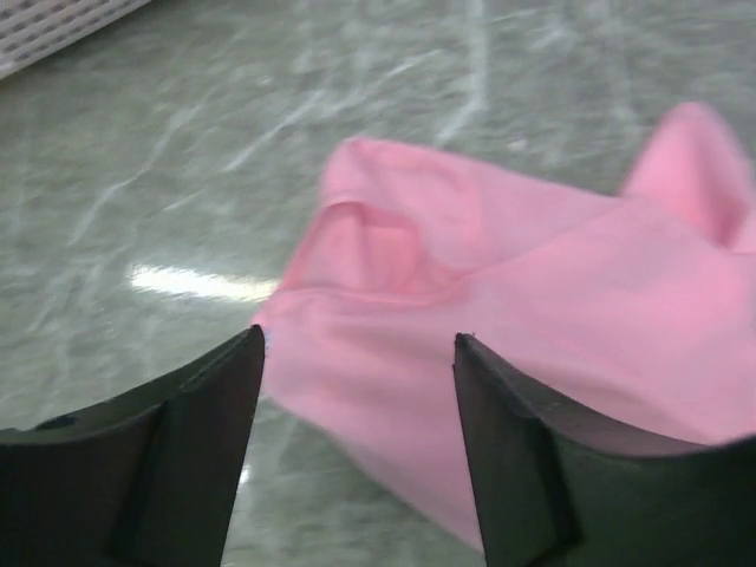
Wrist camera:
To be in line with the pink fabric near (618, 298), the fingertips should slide 15.4 centimetres to the right.
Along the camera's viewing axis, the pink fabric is 28.4 centimetres out.
